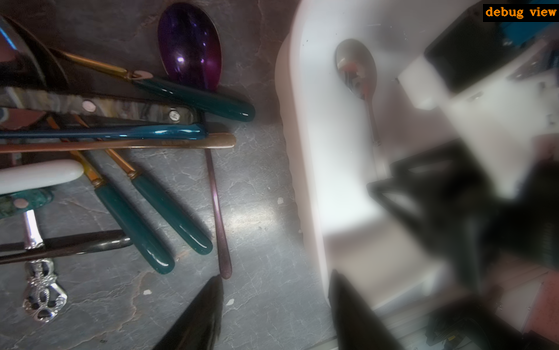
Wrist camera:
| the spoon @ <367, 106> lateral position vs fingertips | right: 9 centimetres |
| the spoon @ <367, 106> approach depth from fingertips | 14 centimetres |
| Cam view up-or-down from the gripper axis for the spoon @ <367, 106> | up |
